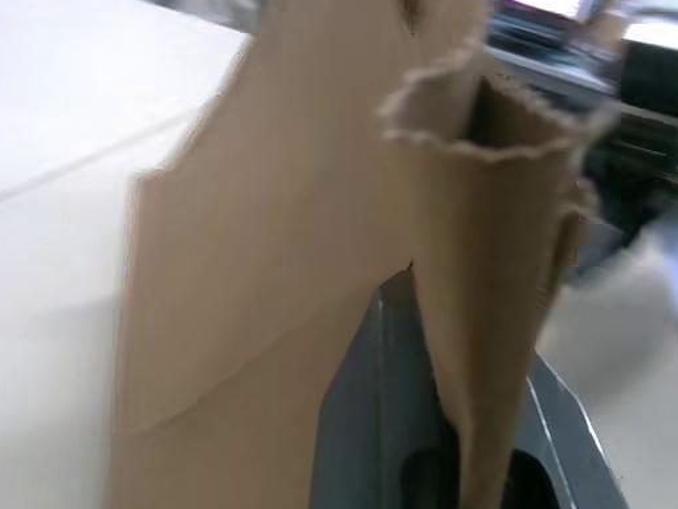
Please report the distance between the lens and the spot at (535,416).
=> 63 mm
For my depth test, please say which of the spot at (674,379) and the spot at (58,495) is the farther object.
=> the spot at (674,379)
camera to the spot at (420,402) longer than camera to the spot at (64,170)?
=> no
Estimate the distance between the camera and the spot at (657,355).
=> 293 mm
Estimate how far from the lens the spot at (39,172) is.
=> 310 mm
Quick check: how far is the spot at (58,495) from the spot at (39,172)?
=> 210 mm
